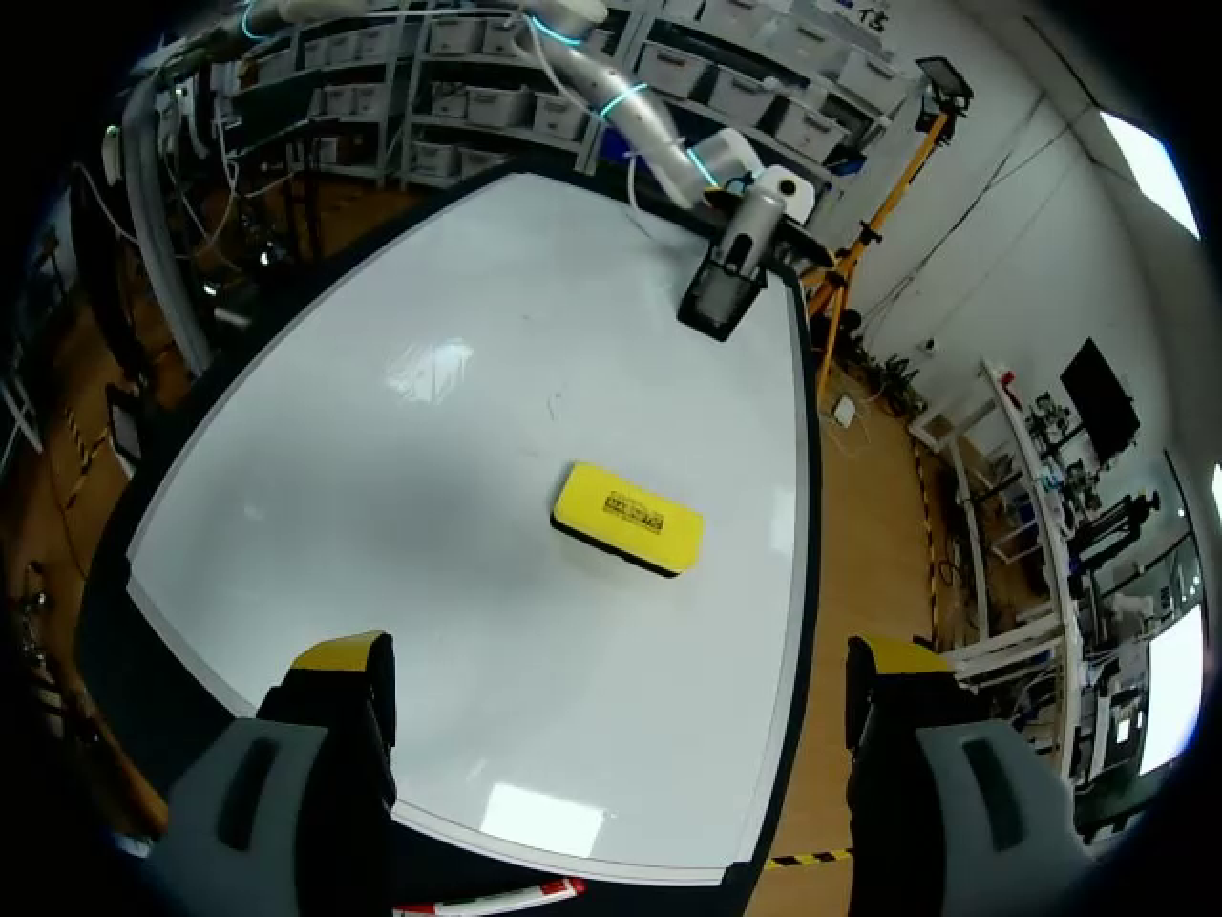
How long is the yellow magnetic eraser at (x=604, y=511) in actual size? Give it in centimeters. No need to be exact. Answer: about 11 centimetres
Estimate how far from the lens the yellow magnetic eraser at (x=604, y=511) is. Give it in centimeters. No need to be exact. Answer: about 29 centimetres
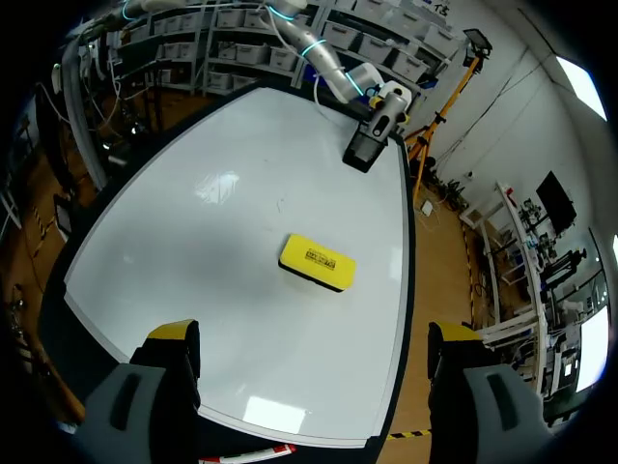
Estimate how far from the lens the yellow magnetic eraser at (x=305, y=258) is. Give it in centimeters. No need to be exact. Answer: about 29 centimetres
